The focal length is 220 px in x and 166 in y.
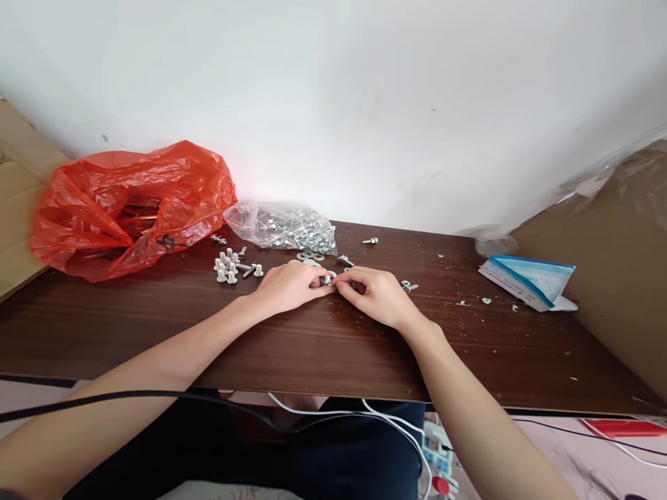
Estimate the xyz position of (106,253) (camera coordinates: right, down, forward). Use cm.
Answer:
(-32.6, 0.7, 27.8)

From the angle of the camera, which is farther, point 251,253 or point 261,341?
point 251,253

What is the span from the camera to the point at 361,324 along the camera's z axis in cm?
29.8

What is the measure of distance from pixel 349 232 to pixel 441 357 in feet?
1.020

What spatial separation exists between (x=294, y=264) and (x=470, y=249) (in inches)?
17.18

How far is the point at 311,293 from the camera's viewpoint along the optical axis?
0.284m

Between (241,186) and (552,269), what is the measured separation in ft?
1.848

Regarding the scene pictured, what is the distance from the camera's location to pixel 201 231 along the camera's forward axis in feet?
1.031

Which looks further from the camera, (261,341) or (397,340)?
(397,340)

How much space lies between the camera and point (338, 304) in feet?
1.038

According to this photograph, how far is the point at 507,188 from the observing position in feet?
1.576

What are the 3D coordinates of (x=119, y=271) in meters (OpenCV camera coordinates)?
(-0.276, 0.036, 0.252)

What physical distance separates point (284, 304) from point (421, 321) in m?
0.155

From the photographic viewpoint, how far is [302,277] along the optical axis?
26.9cm

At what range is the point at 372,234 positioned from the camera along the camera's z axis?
49.1 centimetres

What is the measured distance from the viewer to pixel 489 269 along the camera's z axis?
0.452 metres

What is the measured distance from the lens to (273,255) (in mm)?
378

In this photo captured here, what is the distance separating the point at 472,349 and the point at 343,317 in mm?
175

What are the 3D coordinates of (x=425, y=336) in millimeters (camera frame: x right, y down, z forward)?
(95, 123, 254)

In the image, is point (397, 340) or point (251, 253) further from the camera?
point (251, 253)

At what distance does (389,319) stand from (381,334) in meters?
0.047
